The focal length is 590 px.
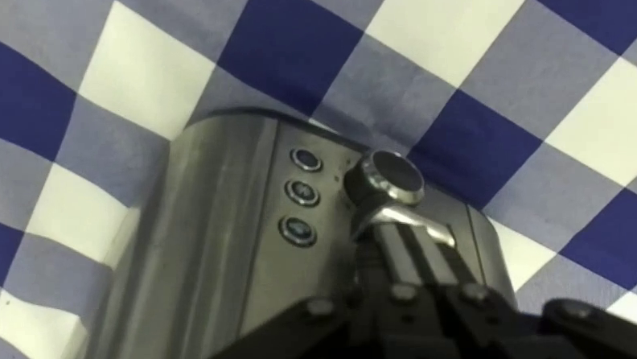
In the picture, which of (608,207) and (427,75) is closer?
(427,75)

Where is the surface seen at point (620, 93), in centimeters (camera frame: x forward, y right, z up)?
(23.6, 11.7, 3.3)

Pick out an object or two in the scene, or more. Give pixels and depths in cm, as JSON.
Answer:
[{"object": "toaster", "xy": [211, 232], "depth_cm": 17.1}, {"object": "press handle", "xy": [394, 213], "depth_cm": 18.5}]

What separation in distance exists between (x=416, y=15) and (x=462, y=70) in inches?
1.13

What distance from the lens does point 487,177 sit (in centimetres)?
25.6

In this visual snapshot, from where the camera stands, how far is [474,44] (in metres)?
0.228

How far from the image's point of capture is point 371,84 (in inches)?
9.33

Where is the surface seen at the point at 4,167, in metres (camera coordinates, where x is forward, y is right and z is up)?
(0.263, -0.143, 0.005)

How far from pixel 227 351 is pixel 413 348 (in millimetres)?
33

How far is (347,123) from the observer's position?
0.246m

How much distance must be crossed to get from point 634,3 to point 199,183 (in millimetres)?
167

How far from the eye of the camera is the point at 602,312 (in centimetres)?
12.3

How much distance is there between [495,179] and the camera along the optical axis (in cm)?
25.6

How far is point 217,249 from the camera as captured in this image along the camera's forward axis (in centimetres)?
16.6

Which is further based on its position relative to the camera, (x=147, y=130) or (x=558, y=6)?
(x=147, y=130)

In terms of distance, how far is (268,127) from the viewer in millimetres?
212

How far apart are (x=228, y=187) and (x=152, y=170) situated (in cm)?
8.7
